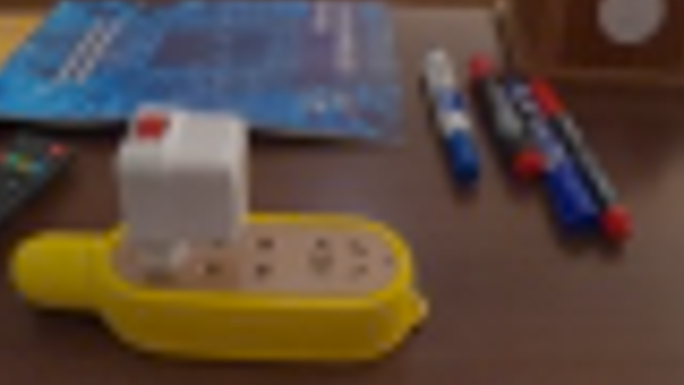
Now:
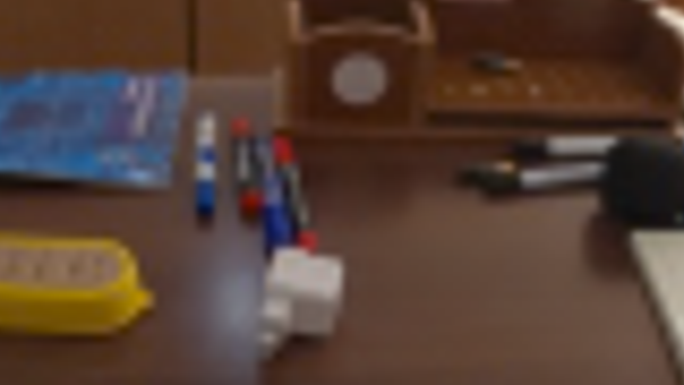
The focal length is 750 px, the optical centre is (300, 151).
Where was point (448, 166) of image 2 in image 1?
out of view
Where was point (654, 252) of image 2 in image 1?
out of view
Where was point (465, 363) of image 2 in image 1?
out of view
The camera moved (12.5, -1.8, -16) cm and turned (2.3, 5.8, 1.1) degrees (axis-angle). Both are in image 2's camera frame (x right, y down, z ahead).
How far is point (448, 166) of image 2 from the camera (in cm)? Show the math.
Match in image 1: out of view, so can't triangulate
Depth ≈ 64.8 cm
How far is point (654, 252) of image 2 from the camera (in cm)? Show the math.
Match in image 1: out of view, so can't triangulate
Depth ≈ 54.4 cm
